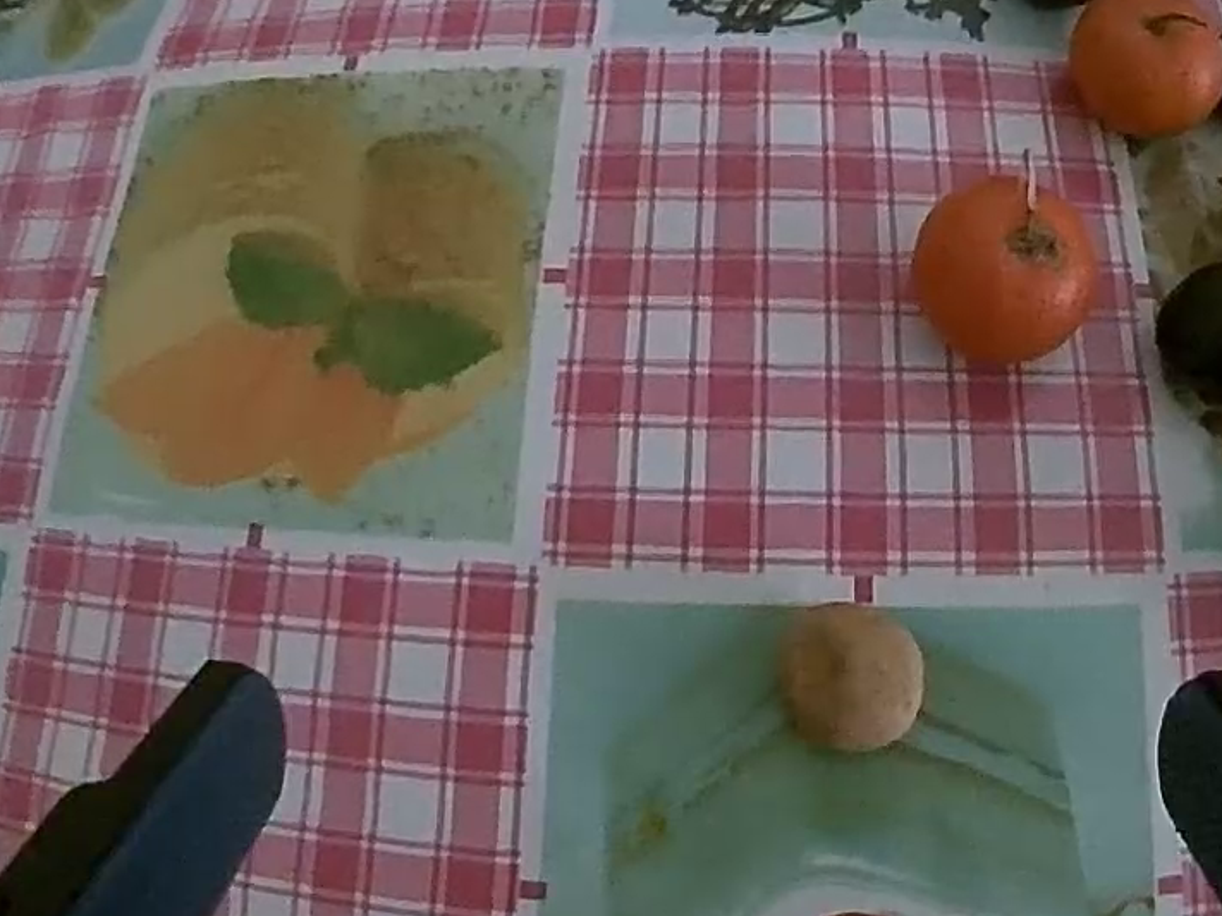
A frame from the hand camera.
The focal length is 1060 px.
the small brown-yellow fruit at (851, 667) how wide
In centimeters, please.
2.4 centimetres.
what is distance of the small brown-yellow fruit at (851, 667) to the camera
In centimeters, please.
17.0 centimetres.
